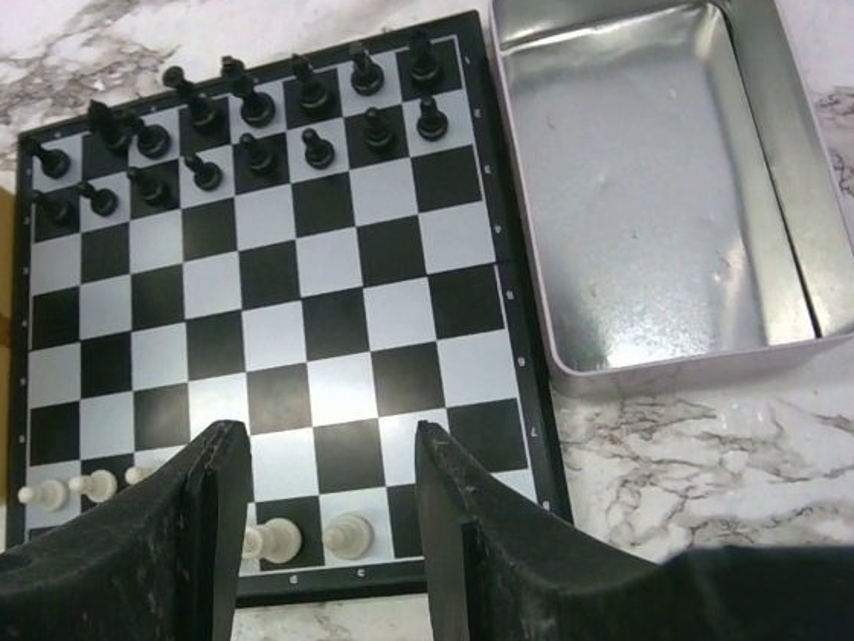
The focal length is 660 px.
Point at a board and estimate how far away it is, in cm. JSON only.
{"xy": [302, 302], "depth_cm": 32.6}
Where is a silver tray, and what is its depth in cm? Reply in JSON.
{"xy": [697, 275], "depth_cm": 29.6}
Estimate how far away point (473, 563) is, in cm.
7.9
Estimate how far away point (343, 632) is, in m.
0.302
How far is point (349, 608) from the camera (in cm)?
30.4
